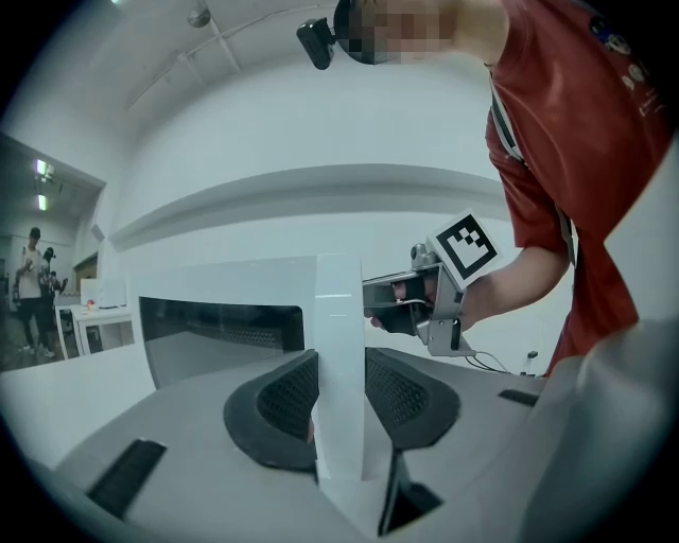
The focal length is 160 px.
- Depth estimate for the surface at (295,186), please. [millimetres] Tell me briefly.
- The surface at (295,186) is at a depth of 758 millimetres.
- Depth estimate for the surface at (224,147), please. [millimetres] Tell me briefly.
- The surface at (224,147) is at a depth of 644 millimetres.
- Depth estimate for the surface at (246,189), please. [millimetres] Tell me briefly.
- The surface at (246,189) is at a depth of 721 millimetres.
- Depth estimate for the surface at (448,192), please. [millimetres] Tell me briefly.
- The surface at (448,192) is at a depth of 751 millimetres.
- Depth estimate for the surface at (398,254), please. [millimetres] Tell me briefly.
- The surface at (398,254) is at a depth of 742 millimetres.
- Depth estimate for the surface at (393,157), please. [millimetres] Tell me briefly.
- The surface at (393,157) is at a depth of 599 millimetres.
